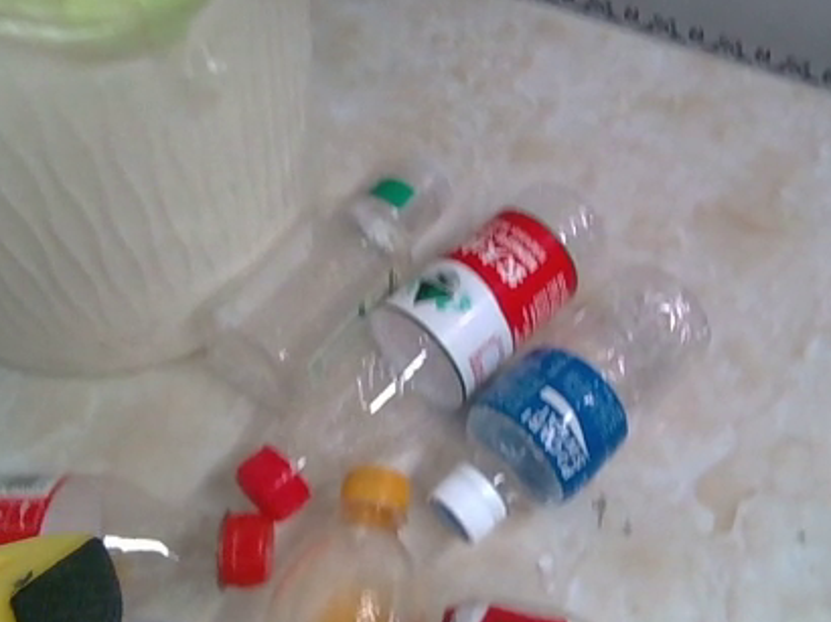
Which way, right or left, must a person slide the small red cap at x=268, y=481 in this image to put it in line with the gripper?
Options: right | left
right
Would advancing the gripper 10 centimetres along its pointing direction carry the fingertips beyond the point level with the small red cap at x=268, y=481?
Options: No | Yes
No
